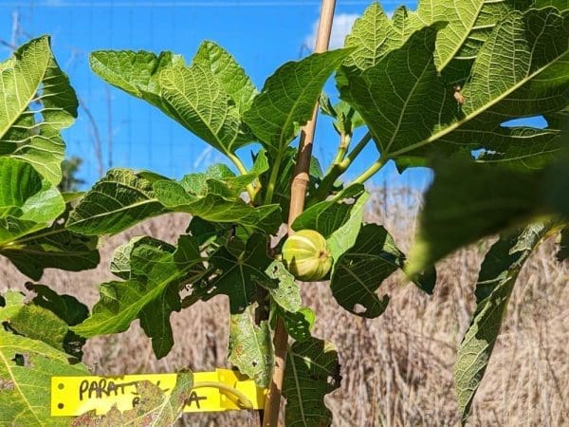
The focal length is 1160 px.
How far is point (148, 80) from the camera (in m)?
0.88
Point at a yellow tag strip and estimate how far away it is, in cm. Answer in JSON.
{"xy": [129, 398], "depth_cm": 94.2}
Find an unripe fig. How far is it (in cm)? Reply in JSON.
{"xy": [306, 255], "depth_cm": 82.0}
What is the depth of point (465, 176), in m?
0.44
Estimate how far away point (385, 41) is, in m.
0.82
